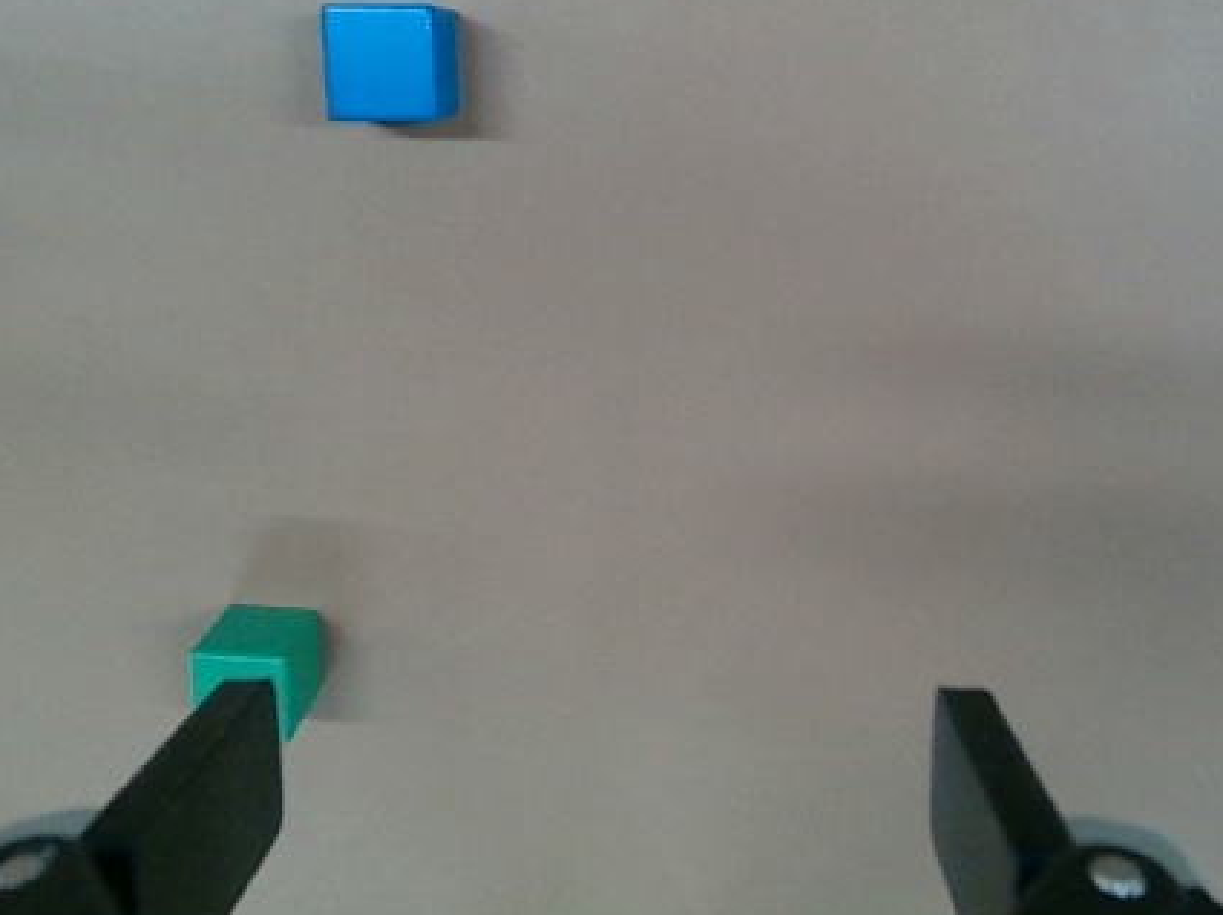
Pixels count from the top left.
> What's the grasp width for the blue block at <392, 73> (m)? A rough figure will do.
0.06 m
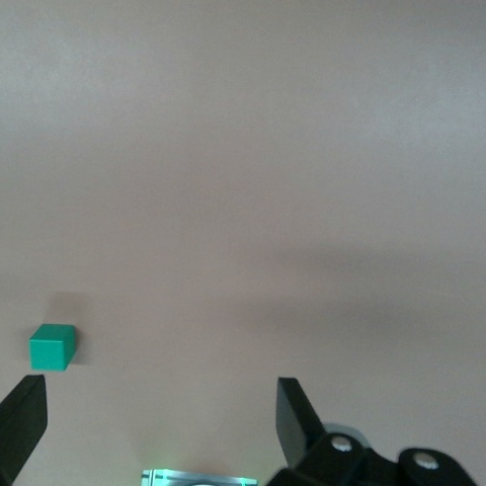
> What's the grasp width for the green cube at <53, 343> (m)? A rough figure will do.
0.06 m
